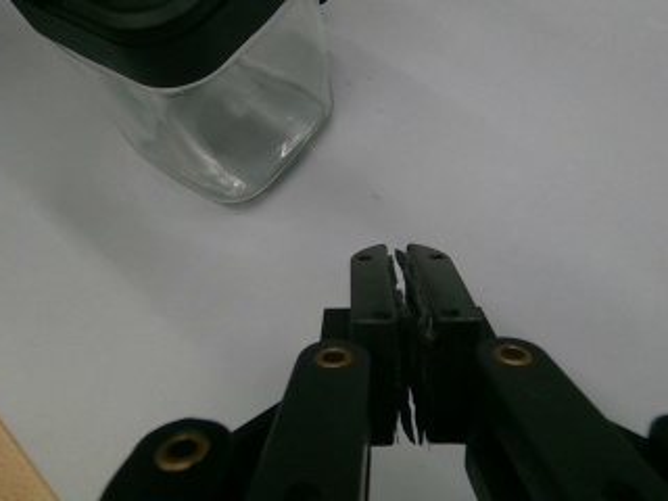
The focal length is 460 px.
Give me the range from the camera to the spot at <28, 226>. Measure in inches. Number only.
7.5
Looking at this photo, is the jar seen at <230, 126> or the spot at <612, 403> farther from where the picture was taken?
jar seen at <230, 126>
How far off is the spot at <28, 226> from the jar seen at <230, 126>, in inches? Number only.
3.6
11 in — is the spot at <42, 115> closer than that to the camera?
Yes
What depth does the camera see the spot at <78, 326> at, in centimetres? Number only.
17.0
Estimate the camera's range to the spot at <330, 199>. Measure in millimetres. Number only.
183
